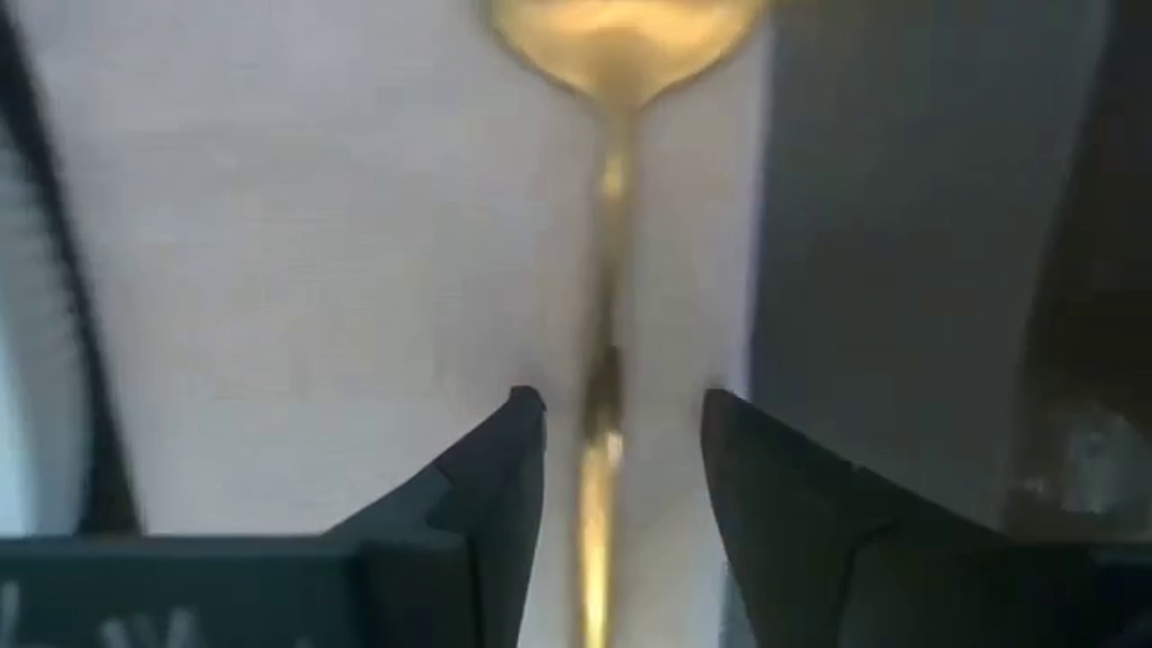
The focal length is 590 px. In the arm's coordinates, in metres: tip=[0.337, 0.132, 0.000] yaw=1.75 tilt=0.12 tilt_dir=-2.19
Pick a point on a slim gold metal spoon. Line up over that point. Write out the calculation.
Slim gold metal spoon: at (609, 270)
Going straight down, the gripper lands at: (632, 422)
Offset right in the picture ≈ -0.005 m
Offset up in the picture ≈ 0.028 m
Picture right, in the arm's axes = (cos(yaw), sin(yaw)) = (cos(1.75), sin(1.75)) = (-0.178, 0.984)
Picture up, in the arm's axes = (-sin(yaw), cos(yaw)) = (-0.984, -0.178)
Move = offset right · picture right + offset up · picture up = -0.005 · (-0.178, 0.984) + 0.028 · (-0.984, -0.178) = (-0.027, -0.010) m
Target = tip + move = (0.337, 0.132) + (-0.027, -0.010) = (0.310, 0.122) m
Distance to move = √((-0.027)² + (-0.010)²) = 0.029 m
Already lined up (within 0.02 m)? 0.029 ≥ 0.02, so no
